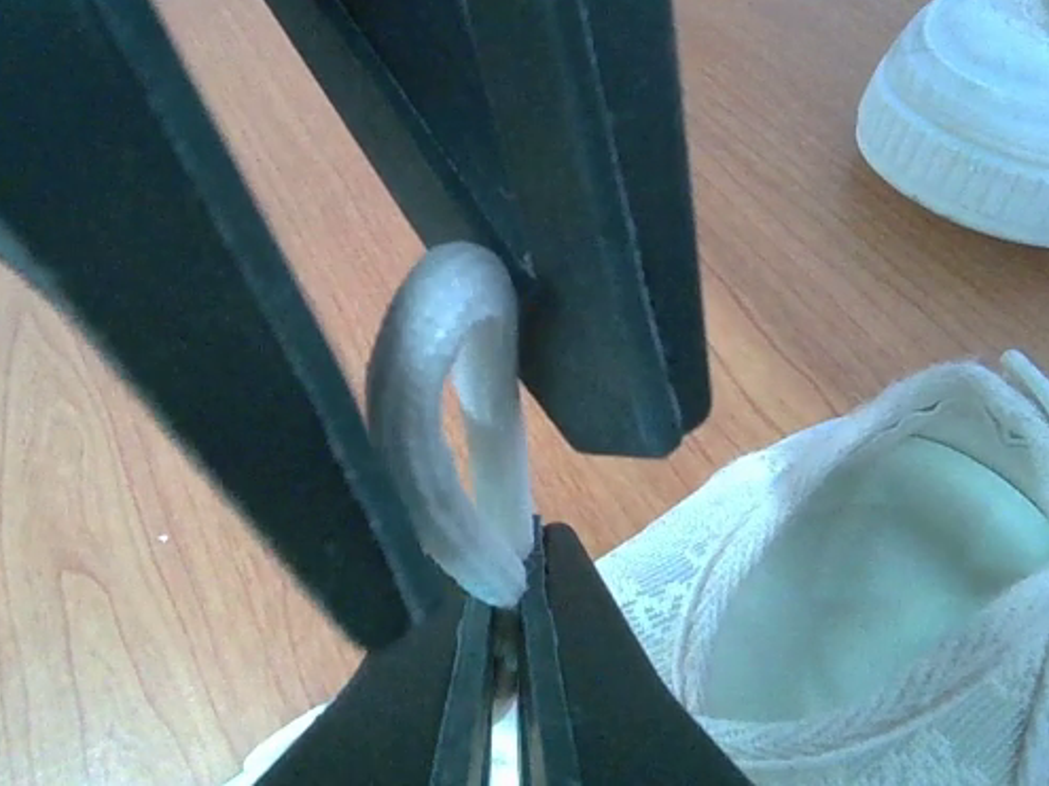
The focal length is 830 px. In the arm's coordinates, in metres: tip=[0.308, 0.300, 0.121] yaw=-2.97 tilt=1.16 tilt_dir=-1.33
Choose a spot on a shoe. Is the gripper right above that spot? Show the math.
Shoe: pixel (1014, 113)
Going straight down, the gripper lands at: (503, 570)
Error right in the picture ≈ 0.118 m
Error up in the picture ≈ 0.130 m
Picture right, in the arm's axes = (cos(yaw), sin(yaw)) = (cos(-2.97), sin(-2.97)) = (-0.985, -0.171)
Picture up, in the arm's axes = (-sin(yaw), cos(yaw)) = (0.171, -0.985)
Move = error right × picture right + error up × picture up = 0.118 × (-0.985, -0.171) + 0.130 × (0.171, -0.985) = (-0.094, -0.148) m
Goal = tip + move = (0.308, 0.300) + (-0.094, -0.148) = (0.214, 0.152) m
Length of the move = √((-0.094)² + (-0.148)²) = 0.175 m
Lined up (within 0.02 m)? 0.175 ≥ 0.02, so no
